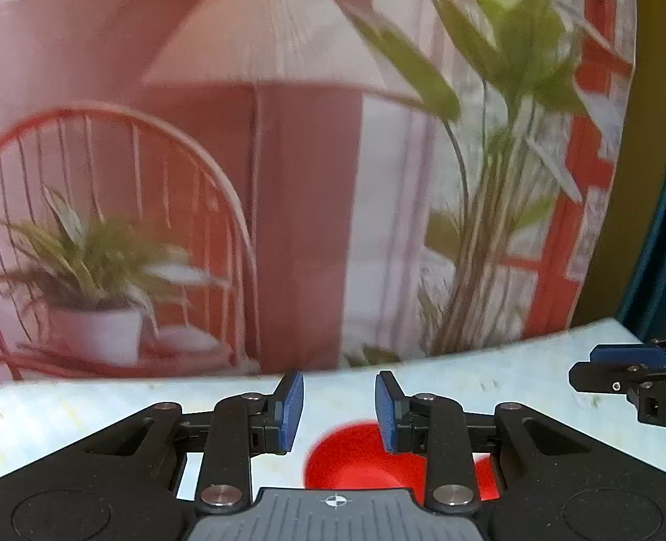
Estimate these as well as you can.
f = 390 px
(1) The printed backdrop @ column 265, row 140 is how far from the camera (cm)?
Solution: I'd estimate 38.7 centimetres.
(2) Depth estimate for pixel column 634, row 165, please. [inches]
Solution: 20.2 inches, roughly.
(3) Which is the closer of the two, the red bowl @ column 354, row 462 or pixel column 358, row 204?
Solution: The red bowl @ column 354, row 462, by the look of it.
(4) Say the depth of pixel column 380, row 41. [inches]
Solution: The camera is 13.9 inches from pixel column 380, row 41.
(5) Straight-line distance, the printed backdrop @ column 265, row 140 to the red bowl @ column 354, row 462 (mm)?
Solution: Close to 323 millimetres.
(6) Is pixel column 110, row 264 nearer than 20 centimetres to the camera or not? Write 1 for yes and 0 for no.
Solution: 0
